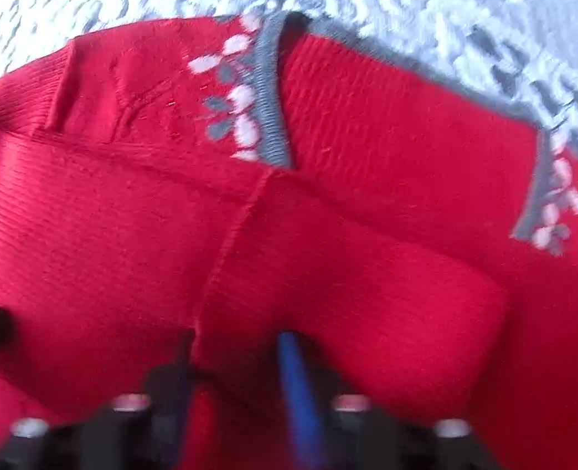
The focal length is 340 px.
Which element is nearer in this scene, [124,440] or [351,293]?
[124,440]

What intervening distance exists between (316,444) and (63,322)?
4.29 inches

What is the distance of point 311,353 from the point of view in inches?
4.07

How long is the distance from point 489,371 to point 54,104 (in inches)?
9.28

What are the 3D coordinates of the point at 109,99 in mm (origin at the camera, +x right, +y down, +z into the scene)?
(-81, -66, 135)

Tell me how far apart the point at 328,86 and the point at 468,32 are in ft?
0.354

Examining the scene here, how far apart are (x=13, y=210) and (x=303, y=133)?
13.7 centimetres

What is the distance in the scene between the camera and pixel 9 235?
0.116 metres

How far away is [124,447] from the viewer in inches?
2.14

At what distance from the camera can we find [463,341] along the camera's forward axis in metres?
0.112

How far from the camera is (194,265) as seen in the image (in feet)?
0.390

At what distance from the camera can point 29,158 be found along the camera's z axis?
0.401 feet

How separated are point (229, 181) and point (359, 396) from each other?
0.087m

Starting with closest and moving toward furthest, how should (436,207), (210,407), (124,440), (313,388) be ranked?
(124,440) < (313,388) < (210,407) < (436,207)

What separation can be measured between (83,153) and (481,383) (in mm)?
197

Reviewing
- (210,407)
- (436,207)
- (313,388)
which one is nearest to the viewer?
(313,388)

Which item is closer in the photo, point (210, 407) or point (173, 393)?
point (173, 393)

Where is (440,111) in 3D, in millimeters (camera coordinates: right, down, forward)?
(74, -59, 145)

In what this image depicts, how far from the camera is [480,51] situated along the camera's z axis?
6.10 inches

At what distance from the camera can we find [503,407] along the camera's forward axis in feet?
0.378

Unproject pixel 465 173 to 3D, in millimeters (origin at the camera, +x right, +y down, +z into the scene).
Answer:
(82, -29, 140)

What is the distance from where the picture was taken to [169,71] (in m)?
0.140
